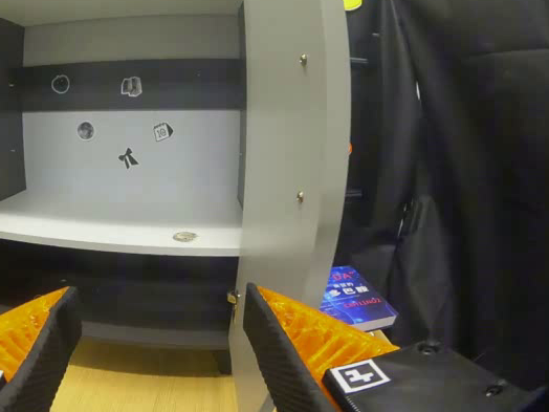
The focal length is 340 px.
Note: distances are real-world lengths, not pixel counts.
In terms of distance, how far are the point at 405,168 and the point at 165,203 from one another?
0.683 meters

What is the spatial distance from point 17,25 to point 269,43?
0.573 m

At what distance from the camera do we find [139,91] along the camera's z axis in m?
0.578

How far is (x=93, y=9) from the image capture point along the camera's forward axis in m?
0.439

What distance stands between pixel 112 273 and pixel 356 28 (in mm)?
958

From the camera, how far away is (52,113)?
0.547m

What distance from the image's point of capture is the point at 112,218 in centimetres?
52.1

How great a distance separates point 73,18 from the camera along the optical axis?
468 mm

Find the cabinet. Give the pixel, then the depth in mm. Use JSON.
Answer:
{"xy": [117, 39], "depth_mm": 528}

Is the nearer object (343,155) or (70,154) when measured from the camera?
(343,155)

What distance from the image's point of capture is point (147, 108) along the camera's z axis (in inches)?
23.38

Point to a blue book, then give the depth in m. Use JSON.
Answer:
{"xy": [358, 301], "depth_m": 0.666}

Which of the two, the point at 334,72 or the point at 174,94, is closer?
the point at 334,72

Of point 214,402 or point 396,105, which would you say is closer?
point 214,402

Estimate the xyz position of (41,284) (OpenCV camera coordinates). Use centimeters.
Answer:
(-42.3, 19.4, 51.7)

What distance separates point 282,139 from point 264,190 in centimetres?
7.8

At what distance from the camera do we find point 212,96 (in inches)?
24.23

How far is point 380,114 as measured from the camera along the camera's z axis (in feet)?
2.959

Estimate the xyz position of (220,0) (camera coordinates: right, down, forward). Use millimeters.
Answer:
(-67, -395, 473)
